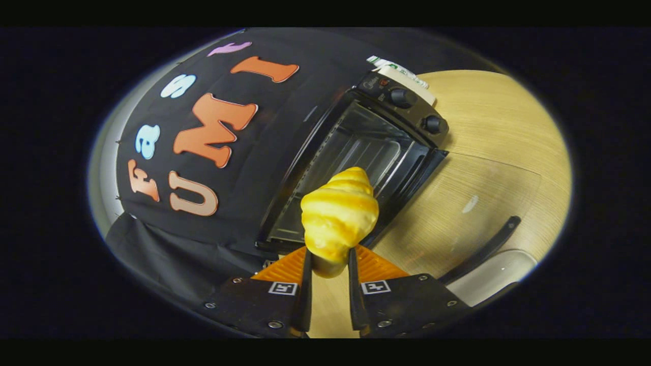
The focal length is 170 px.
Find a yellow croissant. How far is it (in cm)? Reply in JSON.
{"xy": [339, 207], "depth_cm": 12.2}
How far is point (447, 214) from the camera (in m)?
0.18
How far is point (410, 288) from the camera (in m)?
0.06
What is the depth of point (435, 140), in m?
0.20
